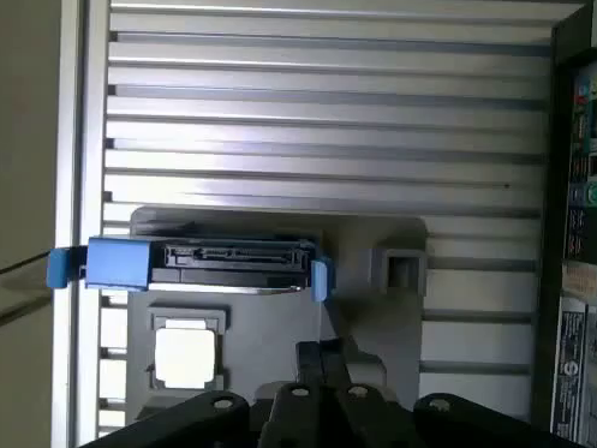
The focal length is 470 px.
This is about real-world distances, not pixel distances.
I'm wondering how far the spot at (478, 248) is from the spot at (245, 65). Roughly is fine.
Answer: Measured in 3D, the distance from the spot at (245, 65) to the spot at (478, 248) is 9 in.
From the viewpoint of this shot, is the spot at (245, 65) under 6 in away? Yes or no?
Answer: No.
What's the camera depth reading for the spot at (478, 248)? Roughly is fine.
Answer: The distance between the camera and the spot at (478, 248) comes out to 14 in.
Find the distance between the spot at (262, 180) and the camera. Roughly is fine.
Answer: Looking through the camera, the spot at (262, 180) is about 14 in away.
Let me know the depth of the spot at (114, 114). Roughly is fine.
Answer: Relative to the camera, the spot at (114, 114) sits at a depth of 14 in.
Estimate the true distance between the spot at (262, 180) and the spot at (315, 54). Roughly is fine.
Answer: The distance from the spot at (262, 180) to the spot at (315, 54) is 4 in.
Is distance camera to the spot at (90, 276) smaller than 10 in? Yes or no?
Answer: Yes.
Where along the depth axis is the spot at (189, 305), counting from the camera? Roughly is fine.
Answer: The spot at (189, 305) is at a depth of 13 in.
